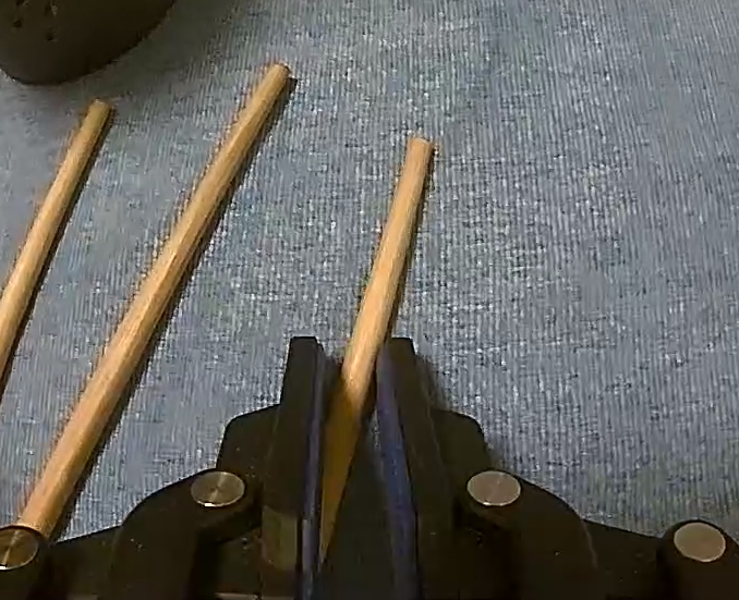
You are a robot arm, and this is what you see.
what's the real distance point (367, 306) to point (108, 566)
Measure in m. ~0.08 m
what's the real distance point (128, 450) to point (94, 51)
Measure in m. ~0.10 m
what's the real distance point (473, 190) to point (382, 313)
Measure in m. ~0.03 m
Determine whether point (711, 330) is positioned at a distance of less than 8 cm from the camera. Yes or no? No
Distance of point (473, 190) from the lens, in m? ~0.14 m
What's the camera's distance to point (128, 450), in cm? ~13 cm
